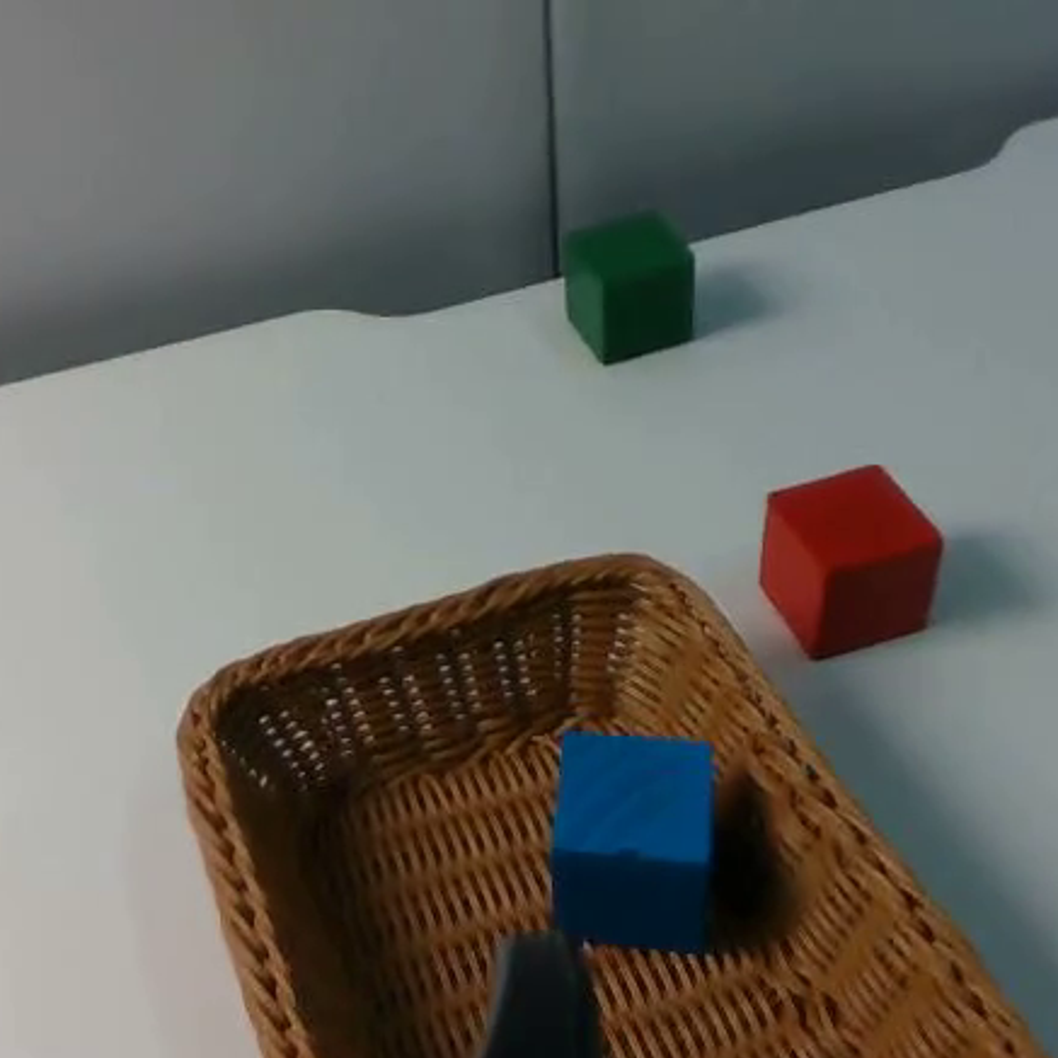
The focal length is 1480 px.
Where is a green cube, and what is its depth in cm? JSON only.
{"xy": [628, 267], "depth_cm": 71.8}
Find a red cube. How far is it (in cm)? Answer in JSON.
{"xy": [853, 555], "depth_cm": 56.6}
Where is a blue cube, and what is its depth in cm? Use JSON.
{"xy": [637, 797], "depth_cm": 47.7}
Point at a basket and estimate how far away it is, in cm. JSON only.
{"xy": [369, 763], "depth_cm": 56.1}
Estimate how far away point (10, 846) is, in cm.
56.5
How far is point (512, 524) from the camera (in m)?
0.669
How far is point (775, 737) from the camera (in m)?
0.488
